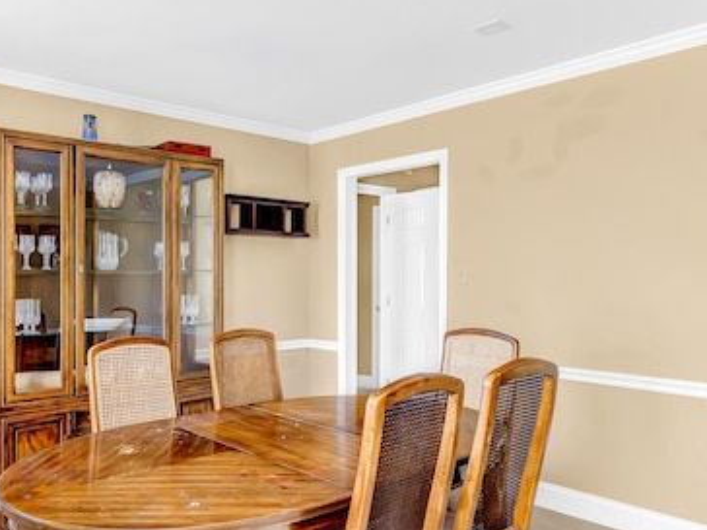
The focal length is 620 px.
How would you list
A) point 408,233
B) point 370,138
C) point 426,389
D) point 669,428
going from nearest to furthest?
1. point 426,389
2. point 669,428
3. point 370,138
4. point 408,233

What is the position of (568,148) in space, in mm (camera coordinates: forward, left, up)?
(3717, -1155, 630)

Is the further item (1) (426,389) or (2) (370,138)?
(2) (370,138)

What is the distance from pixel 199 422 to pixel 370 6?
1910 millimetres

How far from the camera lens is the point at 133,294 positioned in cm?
346

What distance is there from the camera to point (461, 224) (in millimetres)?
4137

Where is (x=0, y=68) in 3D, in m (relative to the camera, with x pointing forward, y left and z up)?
(3.23, 1.94, 1.08)

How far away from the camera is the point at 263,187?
15.4ft

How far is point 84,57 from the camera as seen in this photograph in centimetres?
317

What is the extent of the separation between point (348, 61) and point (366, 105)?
0.87 metres

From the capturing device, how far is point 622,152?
3.53 meters

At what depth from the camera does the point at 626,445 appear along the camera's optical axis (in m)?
3.43

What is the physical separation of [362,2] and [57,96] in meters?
1.92

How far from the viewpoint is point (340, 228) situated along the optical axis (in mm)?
4828

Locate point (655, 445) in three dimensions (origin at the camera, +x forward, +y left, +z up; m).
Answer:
(3.34, -1.50, -0.93)

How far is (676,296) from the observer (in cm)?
333

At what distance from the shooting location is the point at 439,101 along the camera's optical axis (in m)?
4.21

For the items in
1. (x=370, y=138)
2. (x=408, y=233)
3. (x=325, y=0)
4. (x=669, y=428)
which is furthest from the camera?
(x=408, y=233)

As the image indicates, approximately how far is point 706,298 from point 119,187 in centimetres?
306

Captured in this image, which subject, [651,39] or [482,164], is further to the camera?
[482,164]

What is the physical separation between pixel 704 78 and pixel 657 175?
0.47m

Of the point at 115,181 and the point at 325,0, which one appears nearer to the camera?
the point at 325,0

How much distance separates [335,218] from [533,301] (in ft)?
5.55
